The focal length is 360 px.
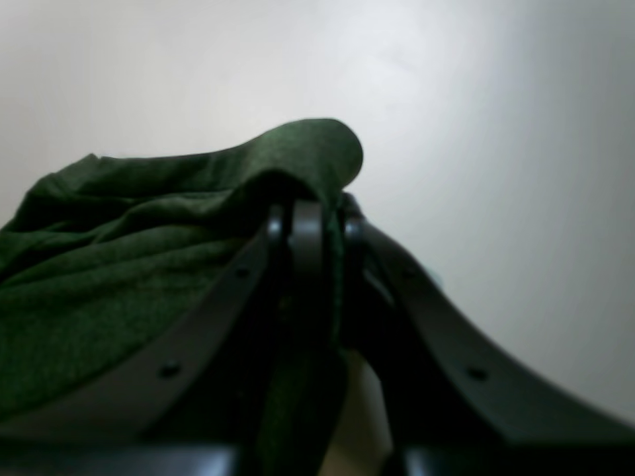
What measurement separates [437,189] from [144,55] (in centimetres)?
16.5

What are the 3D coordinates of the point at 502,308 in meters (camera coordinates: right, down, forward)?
(0.065, 0.025, 0.126)

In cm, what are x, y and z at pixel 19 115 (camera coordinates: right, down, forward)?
(-16.1, -6.6, 19.8)

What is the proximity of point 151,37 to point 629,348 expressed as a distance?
251mm

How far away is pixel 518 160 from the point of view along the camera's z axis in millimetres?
138

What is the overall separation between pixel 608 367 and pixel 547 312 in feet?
0.078

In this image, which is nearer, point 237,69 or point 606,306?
point 606,306

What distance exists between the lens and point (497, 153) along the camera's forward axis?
14.0cm

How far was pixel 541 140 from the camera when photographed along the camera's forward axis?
138 millimetres

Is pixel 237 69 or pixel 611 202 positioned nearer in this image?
pixel 611 202

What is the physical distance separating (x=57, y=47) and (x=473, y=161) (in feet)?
0.759

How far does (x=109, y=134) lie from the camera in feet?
0.596

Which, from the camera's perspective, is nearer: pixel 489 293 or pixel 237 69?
pixel 489 293

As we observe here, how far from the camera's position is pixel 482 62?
0.151m

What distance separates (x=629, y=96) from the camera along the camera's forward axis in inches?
5.33

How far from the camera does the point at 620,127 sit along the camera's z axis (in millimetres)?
133

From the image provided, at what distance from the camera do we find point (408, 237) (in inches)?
5.47

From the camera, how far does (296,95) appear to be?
166 millimetres

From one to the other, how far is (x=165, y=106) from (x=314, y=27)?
0.082 m

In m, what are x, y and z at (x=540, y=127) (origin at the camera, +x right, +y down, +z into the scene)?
(0.087, -0.043, 0.139)

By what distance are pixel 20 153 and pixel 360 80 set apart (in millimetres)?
178
